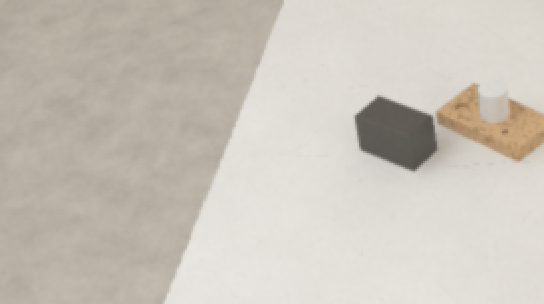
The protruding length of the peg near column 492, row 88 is 2.6 cm.
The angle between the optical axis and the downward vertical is 52 deg.
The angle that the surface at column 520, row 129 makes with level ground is 1 deg.
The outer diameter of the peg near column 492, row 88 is 2.4 cm.
